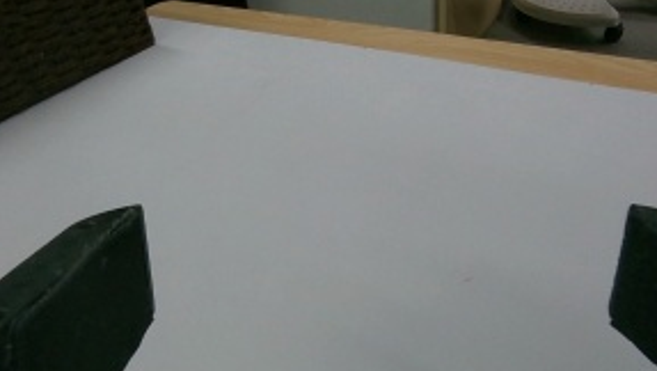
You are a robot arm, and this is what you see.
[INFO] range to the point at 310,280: 0.261 metres.
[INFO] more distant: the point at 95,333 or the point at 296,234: The point at 296,234.
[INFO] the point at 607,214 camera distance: 0.268 metres.
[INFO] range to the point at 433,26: 1.539 metres.
